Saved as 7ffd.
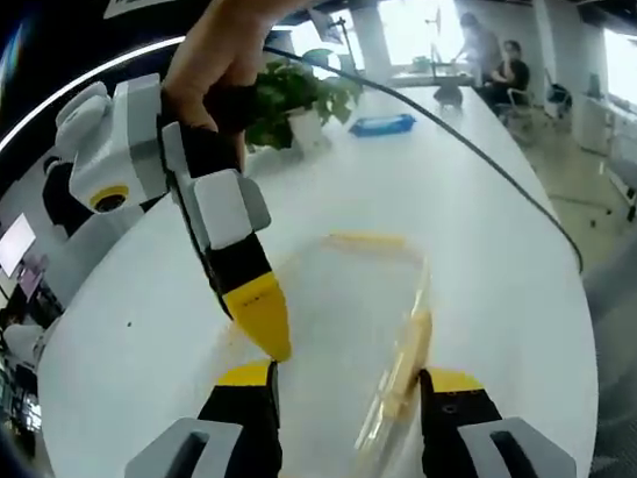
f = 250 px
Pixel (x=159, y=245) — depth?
Roughly 49.3 cm.
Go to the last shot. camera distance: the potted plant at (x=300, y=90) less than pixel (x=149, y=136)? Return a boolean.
False
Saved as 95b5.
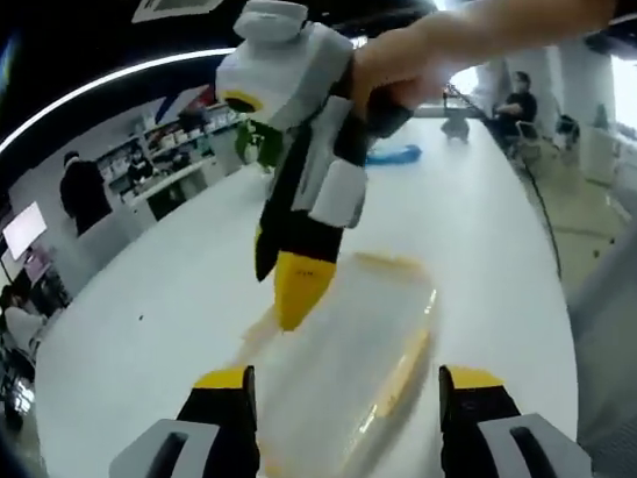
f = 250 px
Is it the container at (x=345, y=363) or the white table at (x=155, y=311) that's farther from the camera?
The white table.
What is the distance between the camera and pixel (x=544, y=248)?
Roughly 22.9 cm.
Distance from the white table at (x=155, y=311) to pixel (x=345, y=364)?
Roughly 34.7 cm.
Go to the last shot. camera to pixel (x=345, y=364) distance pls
Roughly 20.1 cm.
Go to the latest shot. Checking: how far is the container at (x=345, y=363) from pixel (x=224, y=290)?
Roughly 22.4 cm.
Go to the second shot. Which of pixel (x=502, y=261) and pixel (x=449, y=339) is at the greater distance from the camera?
Pixel (x=502, y=261).
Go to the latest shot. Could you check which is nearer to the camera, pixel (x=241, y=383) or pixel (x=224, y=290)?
Pixel (x=241, y=383).
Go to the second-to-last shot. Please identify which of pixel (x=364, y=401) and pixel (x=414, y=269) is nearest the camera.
Pixel (x=364, y=401).
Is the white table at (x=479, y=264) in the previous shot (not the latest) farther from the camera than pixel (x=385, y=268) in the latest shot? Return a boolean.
False
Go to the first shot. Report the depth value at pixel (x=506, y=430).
Roughly 4.0 cm.
